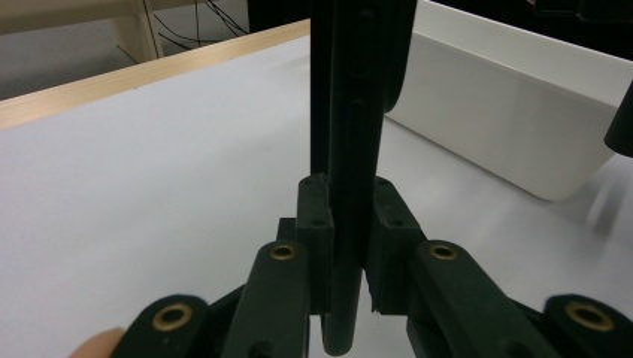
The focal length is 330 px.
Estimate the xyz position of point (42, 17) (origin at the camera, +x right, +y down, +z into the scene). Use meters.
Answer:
(-1.056, -0.626, 1.241)

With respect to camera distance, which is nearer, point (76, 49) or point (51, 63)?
point (51, 63)

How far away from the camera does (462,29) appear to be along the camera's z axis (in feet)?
1.200

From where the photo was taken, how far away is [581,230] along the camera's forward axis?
0.264 meters

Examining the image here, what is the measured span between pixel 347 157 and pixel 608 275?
0.270 metres

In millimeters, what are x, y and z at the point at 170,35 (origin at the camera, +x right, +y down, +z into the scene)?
(-814, -807, 1797)

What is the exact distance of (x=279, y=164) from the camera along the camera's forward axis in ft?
0.936

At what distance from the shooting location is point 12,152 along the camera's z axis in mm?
263

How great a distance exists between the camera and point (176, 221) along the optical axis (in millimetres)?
231

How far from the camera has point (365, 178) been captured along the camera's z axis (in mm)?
78

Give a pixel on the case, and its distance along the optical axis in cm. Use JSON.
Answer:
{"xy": [351, 149], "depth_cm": 7.4}

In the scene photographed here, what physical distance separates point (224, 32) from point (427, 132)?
1744 millimetres

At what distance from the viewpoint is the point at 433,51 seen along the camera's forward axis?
0.277 metres

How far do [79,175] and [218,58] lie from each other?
0.887 ft

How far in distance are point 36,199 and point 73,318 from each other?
10.8 centimetres

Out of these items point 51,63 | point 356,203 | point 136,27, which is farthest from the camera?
point 51,63

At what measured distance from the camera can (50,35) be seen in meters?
1.875

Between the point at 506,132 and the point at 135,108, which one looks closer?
the point at 506,132
